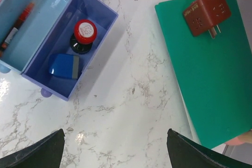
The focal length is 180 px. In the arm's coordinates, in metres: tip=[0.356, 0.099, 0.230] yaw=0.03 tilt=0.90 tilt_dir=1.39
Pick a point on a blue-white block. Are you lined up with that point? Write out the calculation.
Blue-white block: pixel (64, 67)
Where the gripper would land if lowered straight down: (86, 121)
Offset right in the image ≈ -0.041 m
Offset up in the image ≈ 0.097 m
Image right, in the arm's axes = (cos(yaw), sin(yaw)) = (cos(0.03), sin(0.03)) = (1.000, 0.030)
Image up, in the arm's axes = (-sin(yaw), cos(yaw)) = (-0.030, 1.000)
Move = offset right × image right + offset up × image up = -0.041 × (1.000, 0.030) + 0.097 × (-0.030, 1.000) = (-0.044, 0.096) m
Goal = tip + move = (0.356, 0.099) + (-0.044, 0.096) = (0.312, 0.195) m
Distance to move = √((-0.044)² + 0.096²) = 0.106 m
Lined up (within 0.02 m)? 0.106 ≥ 0.02, so no
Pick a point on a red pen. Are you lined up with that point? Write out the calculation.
Red pen: pixel (13, 31)
Where the gripper would land if lowered straight down: (86, 121)
Offset right in the image ≈ -0.128 m
Offset up in the image ≈ 0.159 m
Image right, in the arm's axes = (cos(yaw), sin(yaw)) = (cos(0.03), sin(0.03)) = (1.000, 0.030)
Image up, in the arm's axes = (-sin(yaw), cos(yaw)) = (-0.030, 1.000)
Move = offset right × image right + offset up × image up = -0.128 × (1.000, 0.030) + 0.159 × (-0.030, 1.000) = (-0.133, 0.155) m
Goal = tip + move = (0.356, 0.099) + (-0.133, 0.155) = (0.223, 0.254) m
Distance to move = √((-0.133)² + 0.155²) = 0.204 m
Lined up (within 0.02 m)? 0.204 ≥ 0.02, so no
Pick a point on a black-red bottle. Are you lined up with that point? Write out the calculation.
Black-red bottle: pixel (84, 34)
Where the gripper would land if lowered straight down: (86, 121)
Offset right in the image ≈ -0.011 m
Offset up in the image ≈ 0.144 m
Image right, in the arm's axes = (cos(yaw), sin(yaw)) = (cos(0.03), sin(0.03)) = (1.000, 0.030)
Image up, in the arm's axes = (-sin(yaw), cos(yaw)) = (-0.030, 1.000)
Move = offset right × image right + offset up × image up = -0.011 × (1.000, 0.030) + 0.144 × (-0.030, 1.000) = (-0.015, 0.144) m
Goal = tip + move = (0.356, 0.099) + (-0.015, 0.144) = (0.341, 0.243) m
Distance to move = √((-0.015)² + 0.144²) = 0.145 m
Lined up (within 0.02 m)? 0.145 ≥ 0.02, so no
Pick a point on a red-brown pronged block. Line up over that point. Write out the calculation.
Red-brown pronged block: pixel (206, 15)
Where the gripper would land if lowered straight down: (86, 121)
Offset right in the image ≈ 0.206 m
Offset up in the image ≈ 0.194 m
Image right, in the arm's axes = (cos(yaw), sin(yaw)) = (cos(0.03), sin(0.03)) = (1.000, 0.030)
Image up, in the arm's axes = (-sin(yaw), cos(yaw)) = (-0.030, 1.000)
Move = offset right × image right + offset up × image up = 0.206 × (1.000, 0.030) + 0.194 × (-0.030, 1.000) = (0.200, 0.200) m
Goal = tip + move = (0.356, 0.099) + (0.200, 0.200) = (0.556, 0.299) m
Distance to move = √(0.200² + 0.200²) = 0.283 m
Lined up before moving (within 0.02 m)? 0.283 ≥ 0.02, so no
